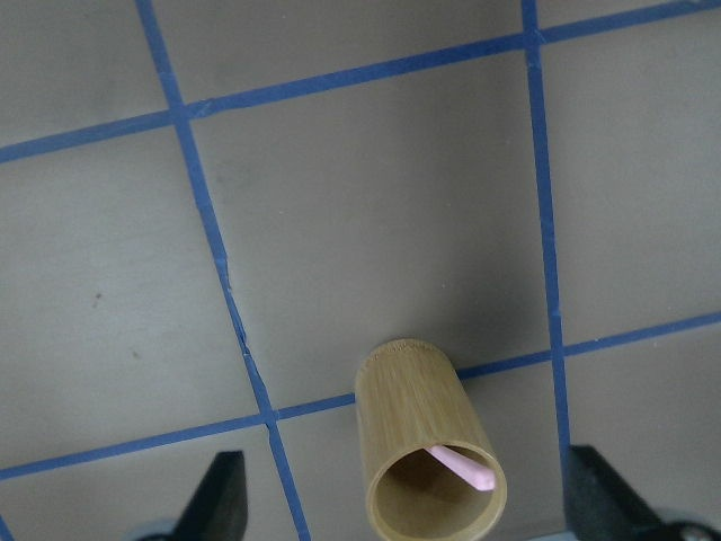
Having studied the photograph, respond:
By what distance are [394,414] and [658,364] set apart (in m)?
0.251

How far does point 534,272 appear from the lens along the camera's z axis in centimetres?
39.6

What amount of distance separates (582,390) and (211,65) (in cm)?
37.7

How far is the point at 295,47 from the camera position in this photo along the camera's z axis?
1.096 feet

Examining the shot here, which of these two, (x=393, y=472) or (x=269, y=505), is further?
(x=269, y=505)

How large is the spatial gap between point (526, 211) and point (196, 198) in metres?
0.235

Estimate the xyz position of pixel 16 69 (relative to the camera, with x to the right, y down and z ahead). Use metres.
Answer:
(-0.221, -0.125, 0.326)

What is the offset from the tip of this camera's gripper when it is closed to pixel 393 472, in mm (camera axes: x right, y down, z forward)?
(7, 80, 194)

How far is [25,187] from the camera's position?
0.350m

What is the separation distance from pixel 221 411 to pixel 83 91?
9.90 inches

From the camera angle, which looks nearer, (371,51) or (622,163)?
(371,51)

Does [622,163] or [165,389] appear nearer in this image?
[622,163]

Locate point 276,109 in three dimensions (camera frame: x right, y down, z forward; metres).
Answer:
(-0.060, -0.104, 0.345)

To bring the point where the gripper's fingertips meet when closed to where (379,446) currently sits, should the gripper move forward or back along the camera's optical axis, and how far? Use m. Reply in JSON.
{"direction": "forward", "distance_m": 0.147}

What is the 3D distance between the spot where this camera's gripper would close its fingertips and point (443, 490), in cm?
21.4

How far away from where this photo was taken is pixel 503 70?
34.7 cm

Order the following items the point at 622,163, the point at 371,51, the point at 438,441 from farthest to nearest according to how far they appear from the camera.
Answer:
the point at 622,163
the point at 371,51
the point at 438,441

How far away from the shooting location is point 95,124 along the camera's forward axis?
0.340 metres

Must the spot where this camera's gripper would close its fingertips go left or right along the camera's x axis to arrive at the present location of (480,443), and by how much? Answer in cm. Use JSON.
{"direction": "right", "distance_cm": 5.3}

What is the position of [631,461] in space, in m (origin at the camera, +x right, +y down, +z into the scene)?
(0.235, 0.173, 0.461)

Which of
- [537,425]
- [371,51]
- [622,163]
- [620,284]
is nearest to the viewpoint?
[371,51]

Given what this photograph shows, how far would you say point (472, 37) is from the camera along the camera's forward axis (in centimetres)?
33.9

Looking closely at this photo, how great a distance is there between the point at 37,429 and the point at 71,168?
214mm

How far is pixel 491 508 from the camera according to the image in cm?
30.9

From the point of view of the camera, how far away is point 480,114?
0.355 metres

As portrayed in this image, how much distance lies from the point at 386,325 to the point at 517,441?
160 mm

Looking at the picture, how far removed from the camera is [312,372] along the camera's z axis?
41.0 centimetres
